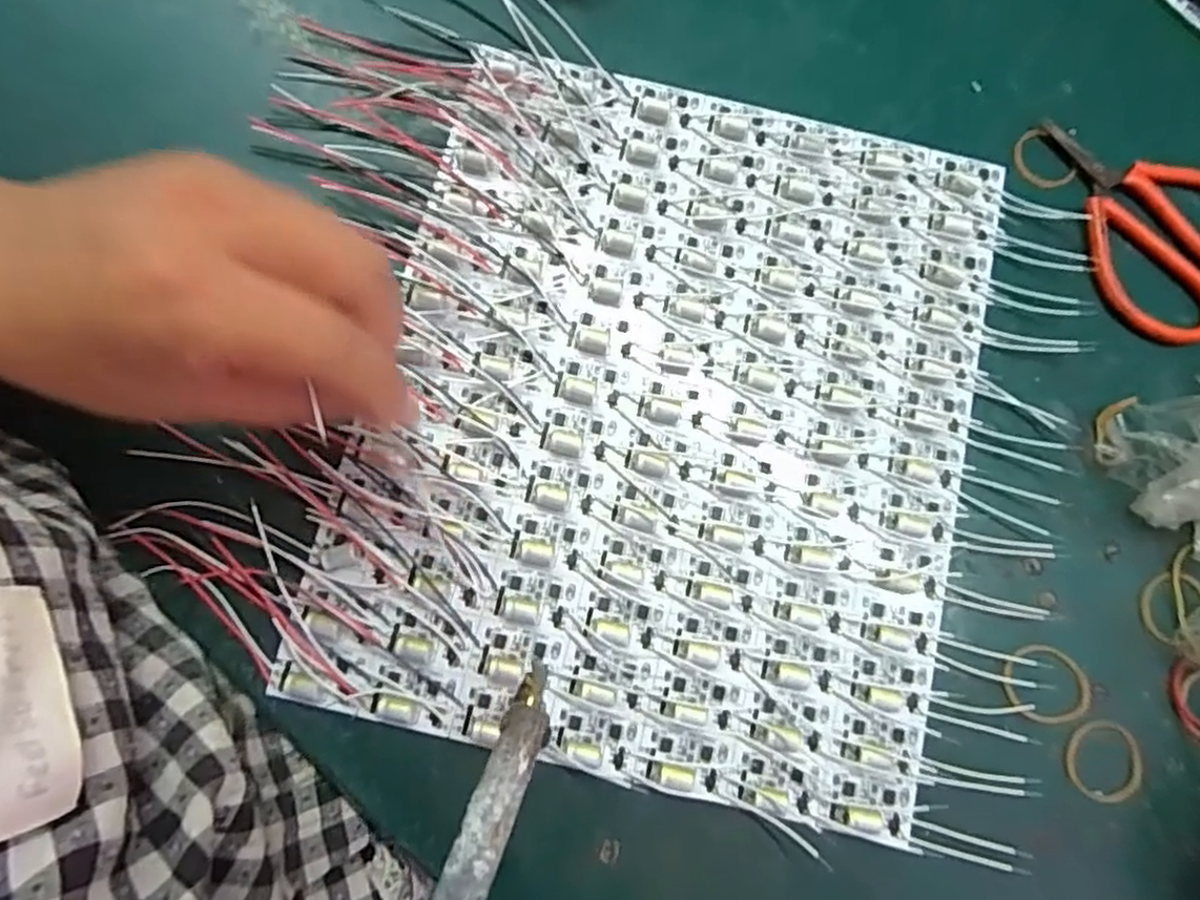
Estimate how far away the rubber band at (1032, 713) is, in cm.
26.8
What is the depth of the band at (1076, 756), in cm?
26.4
